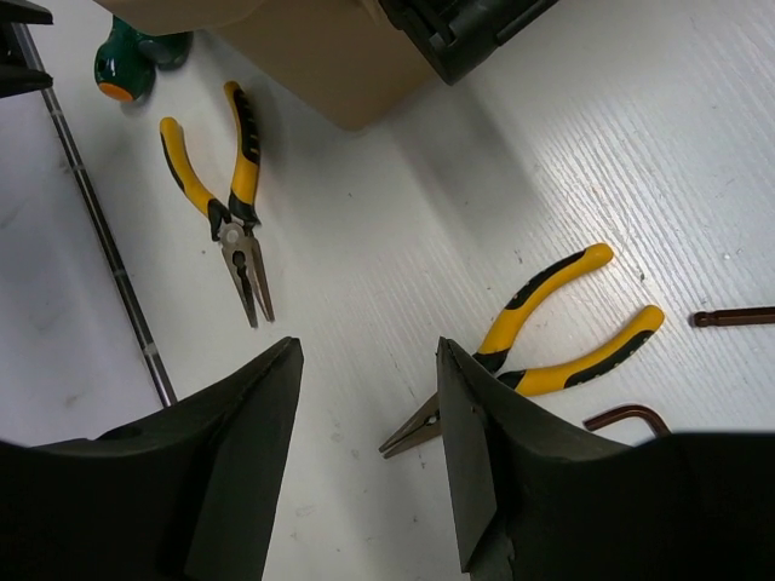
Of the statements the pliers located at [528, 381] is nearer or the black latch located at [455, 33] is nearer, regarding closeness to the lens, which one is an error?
the pliers is nearer
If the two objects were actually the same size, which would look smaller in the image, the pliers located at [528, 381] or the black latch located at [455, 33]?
the pliers
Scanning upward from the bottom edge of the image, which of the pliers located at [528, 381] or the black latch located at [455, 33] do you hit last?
the black latch
